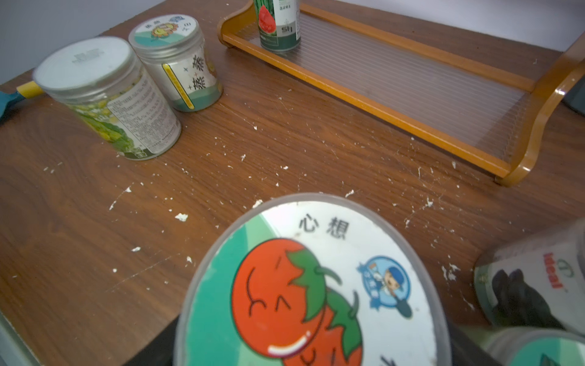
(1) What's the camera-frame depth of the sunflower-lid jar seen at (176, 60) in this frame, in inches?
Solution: Maybe 10.0 in.
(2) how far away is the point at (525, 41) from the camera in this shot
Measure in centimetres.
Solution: It's 40.0 cm away.
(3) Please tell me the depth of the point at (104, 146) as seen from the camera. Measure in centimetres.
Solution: It's about 28.5 cm away.
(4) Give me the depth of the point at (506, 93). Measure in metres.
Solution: Maybe 0.309 m.
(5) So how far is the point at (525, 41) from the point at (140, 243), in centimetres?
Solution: Looks like 71.3 cm.
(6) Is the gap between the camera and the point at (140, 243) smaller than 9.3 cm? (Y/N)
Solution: N
